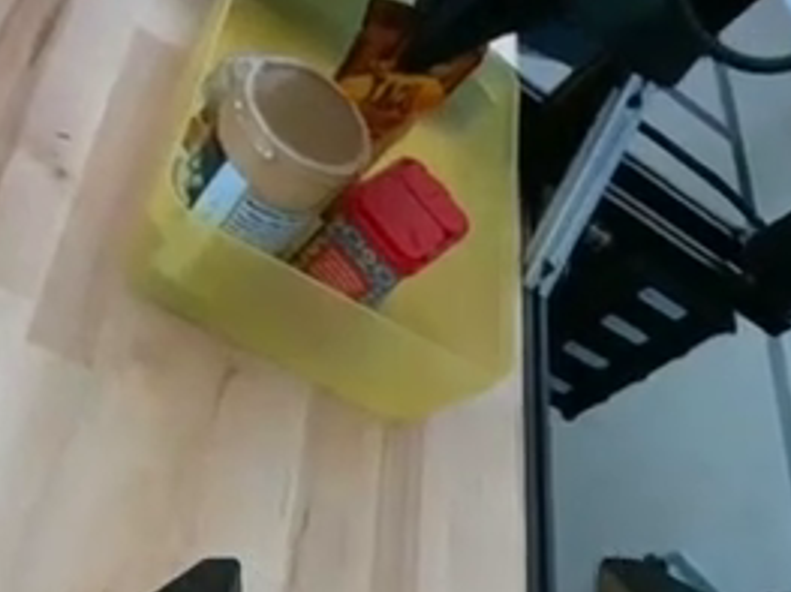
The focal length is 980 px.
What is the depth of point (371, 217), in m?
0.429
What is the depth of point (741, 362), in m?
2.601
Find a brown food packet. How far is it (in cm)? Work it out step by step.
Position in the image: (395, 91)
Endpoints: (348, 56), (436, 107)
Apparent span = √((436 − 348)² + (107 − 56)²) = 102 px
Real span ≈ 5.2 cm
Depth = focal length × real span / apparent span = 980 × 5.2 / 102 = 50.0 cm
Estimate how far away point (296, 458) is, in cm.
45.3
